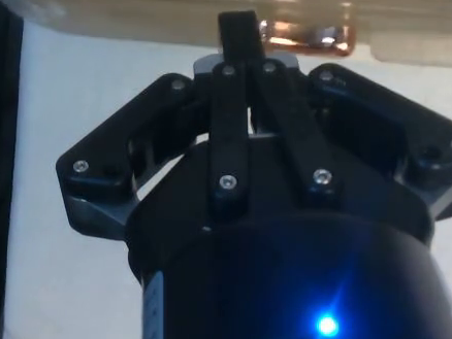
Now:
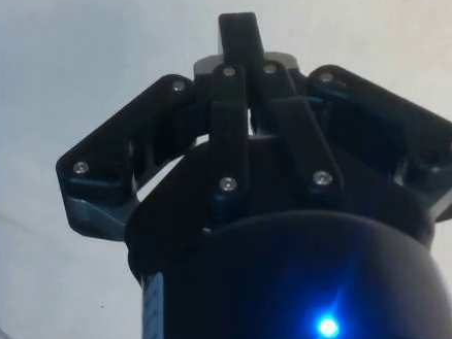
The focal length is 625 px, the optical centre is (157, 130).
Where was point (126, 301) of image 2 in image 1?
out of view
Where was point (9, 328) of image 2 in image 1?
out of view
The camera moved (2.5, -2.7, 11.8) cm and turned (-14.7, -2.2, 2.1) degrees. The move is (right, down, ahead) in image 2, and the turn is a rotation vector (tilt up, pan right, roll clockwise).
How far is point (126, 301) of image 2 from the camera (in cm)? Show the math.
Match in image 1: out of view, so can't triangulate
Depth by eye ≈ 66.5 cm
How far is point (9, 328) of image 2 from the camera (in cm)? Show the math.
Match in image 1: out of view, so can't triangulate
Depth by eye ≈ 73.7 cm
